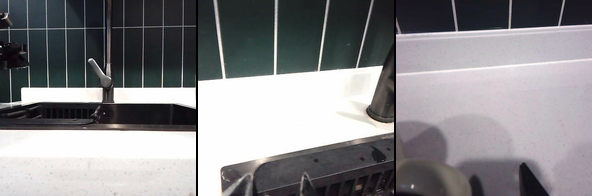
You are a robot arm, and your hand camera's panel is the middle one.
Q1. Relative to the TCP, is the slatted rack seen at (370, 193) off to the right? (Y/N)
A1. Y.

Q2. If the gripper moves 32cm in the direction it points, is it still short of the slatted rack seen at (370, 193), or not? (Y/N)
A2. N.

